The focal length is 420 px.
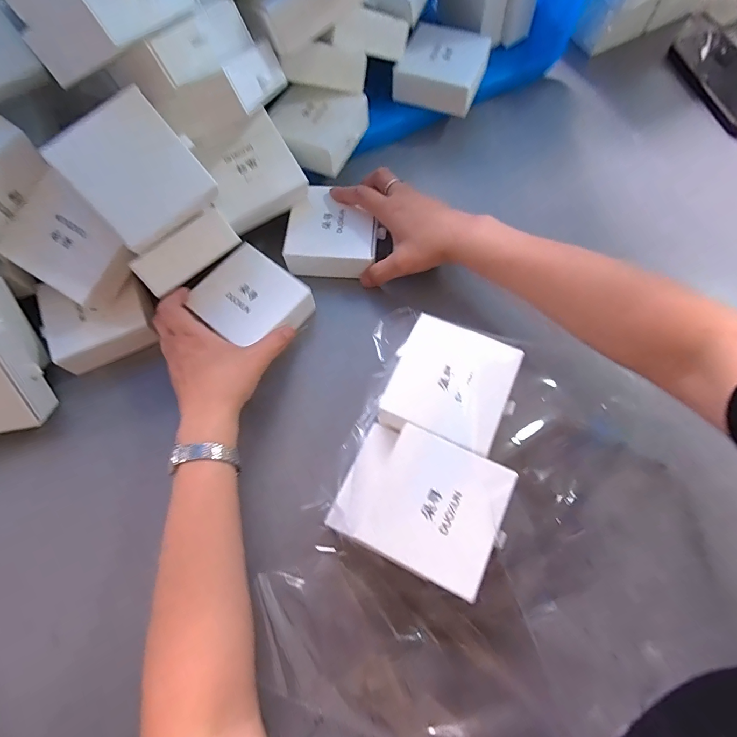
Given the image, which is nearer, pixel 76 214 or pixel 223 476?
pixel 223 476

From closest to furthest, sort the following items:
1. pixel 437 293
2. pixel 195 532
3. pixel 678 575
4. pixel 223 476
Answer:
1. pixel 195 532
2. pixel 223 476
3. pixel 678 575
4. pixel 437 293

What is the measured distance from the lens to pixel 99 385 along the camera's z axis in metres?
0.427

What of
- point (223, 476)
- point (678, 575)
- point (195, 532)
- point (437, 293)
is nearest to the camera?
point (195, 532)

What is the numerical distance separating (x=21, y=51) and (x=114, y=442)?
1.083 feet

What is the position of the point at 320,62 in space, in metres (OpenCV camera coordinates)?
(-0.051, -0.325, 0.444)

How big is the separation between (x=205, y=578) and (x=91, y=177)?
12.41 inches

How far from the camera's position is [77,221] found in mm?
375

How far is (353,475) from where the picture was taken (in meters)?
0.344

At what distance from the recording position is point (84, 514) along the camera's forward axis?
0.386 metres

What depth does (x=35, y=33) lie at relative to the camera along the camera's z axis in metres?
0.301

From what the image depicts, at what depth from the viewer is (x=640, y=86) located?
543mm

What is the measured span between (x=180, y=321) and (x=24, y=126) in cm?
26.6

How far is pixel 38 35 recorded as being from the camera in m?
0.303

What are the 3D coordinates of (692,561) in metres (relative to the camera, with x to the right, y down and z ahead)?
(0.270, 0.161, 0.352)

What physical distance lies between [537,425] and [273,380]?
10.14 inches

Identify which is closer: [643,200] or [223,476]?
[223,476]

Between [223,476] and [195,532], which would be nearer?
[195,532]

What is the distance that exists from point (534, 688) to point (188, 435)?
1.055ft

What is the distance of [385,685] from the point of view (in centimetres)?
32.4

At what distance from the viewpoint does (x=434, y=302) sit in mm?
467

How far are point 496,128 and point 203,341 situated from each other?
0.447 meters

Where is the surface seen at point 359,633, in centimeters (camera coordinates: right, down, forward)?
(-0.7, 20.9, 33.5)
